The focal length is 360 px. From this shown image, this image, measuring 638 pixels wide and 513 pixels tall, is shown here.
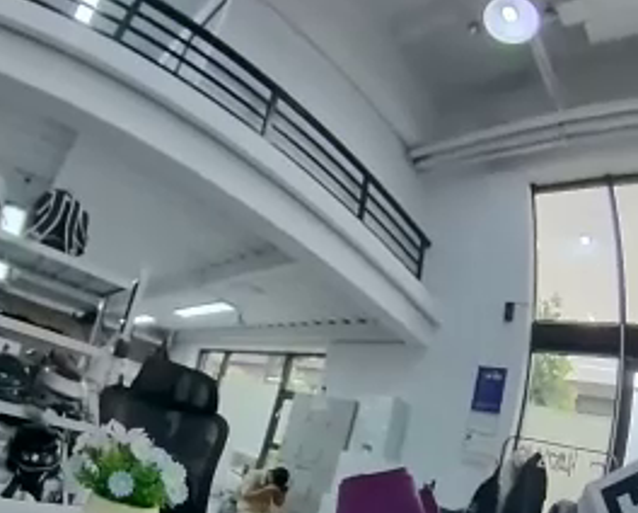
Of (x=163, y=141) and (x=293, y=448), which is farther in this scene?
(x=293, y=448)

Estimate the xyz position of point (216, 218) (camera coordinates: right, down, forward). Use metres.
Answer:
(-0.836, -0.341, 3.122)

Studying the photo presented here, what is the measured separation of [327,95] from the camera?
3.920 m

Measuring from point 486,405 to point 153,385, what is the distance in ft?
10.980

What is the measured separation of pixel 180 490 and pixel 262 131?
287.2 cm

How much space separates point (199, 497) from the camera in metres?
1.046

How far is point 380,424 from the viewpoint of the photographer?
3.562 metres

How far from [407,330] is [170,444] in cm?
307.5

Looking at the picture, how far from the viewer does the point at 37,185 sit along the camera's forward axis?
8.985 ft

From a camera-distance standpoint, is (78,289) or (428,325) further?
(428,325)

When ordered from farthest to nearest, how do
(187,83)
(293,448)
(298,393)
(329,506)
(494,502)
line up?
(298,393) > (293,448) > (329,506) > (494,502) > (187,83)

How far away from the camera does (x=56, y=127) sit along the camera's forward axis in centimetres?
212.4

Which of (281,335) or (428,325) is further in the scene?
(281,335)

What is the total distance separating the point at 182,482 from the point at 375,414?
357.1cm

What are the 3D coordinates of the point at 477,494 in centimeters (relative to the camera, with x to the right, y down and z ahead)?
(157.7, 193.5, 295.2)

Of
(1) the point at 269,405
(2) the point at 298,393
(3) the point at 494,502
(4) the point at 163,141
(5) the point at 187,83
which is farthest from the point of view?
(1) the point at 269,405

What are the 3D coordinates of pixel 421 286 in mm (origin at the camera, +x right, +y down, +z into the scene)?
(1020, 270, 3892)

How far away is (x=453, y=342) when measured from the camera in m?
3.977

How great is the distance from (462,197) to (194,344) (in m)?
4.091

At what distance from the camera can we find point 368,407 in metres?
3.741

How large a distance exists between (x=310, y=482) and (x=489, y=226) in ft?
11.342

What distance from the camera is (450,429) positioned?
3477 mm

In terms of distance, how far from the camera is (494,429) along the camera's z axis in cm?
328.8
